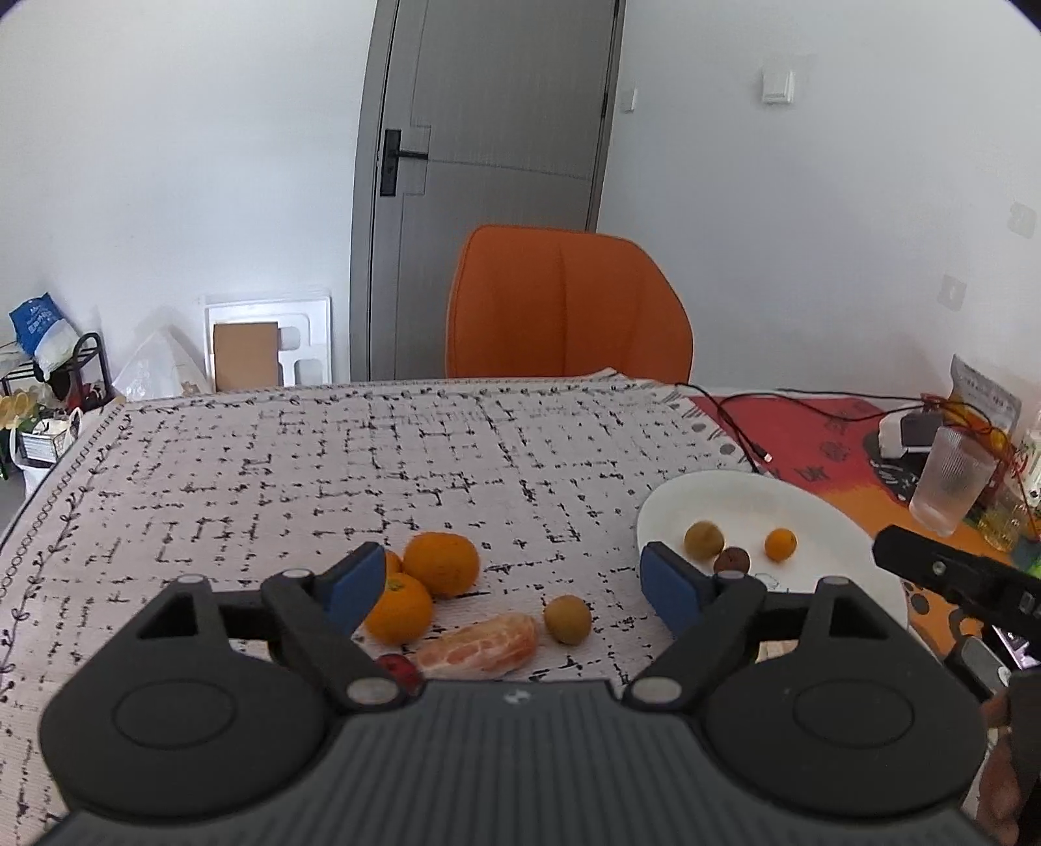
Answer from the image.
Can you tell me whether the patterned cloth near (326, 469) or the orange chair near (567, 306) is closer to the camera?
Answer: The patterned cloth.
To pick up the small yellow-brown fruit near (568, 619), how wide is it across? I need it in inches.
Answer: ~1.1 inches.
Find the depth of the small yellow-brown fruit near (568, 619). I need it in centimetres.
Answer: ~24.3 centimetres.
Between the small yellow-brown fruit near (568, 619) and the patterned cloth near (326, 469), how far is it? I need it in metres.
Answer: ~0.219 metres.
